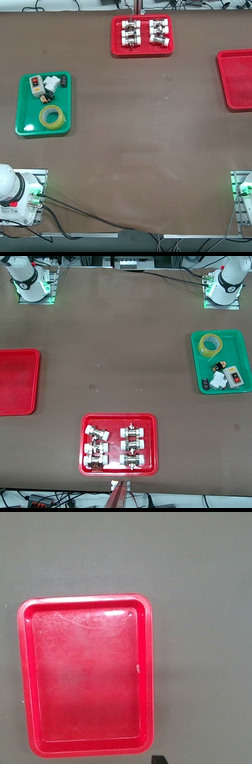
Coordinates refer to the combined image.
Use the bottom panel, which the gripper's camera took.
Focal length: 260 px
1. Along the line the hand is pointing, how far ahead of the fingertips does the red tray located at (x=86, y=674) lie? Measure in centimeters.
About 39.3 centimeters
